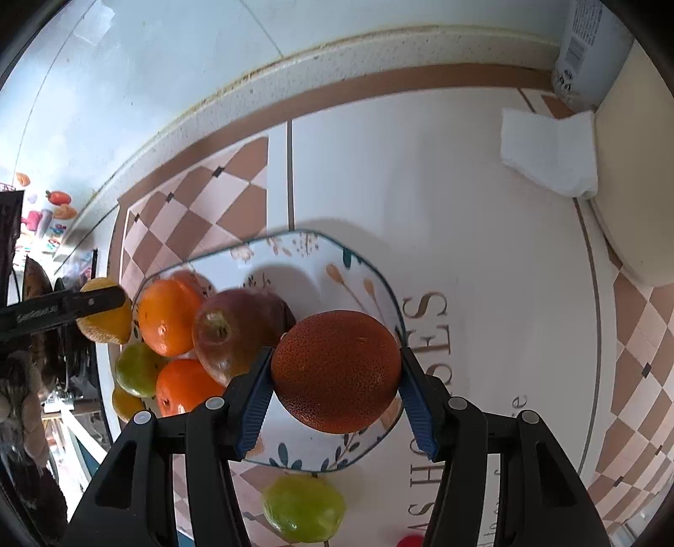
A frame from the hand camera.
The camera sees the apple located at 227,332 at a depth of 12.8 cm.
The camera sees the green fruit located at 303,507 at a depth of 12.2 cm.
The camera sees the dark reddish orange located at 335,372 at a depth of 8.5 cm.
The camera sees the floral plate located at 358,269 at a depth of 14.6 cm.
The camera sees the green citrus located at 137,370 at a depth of 17.3 cm.
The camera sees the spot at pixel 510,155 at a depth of 14.0 cm.
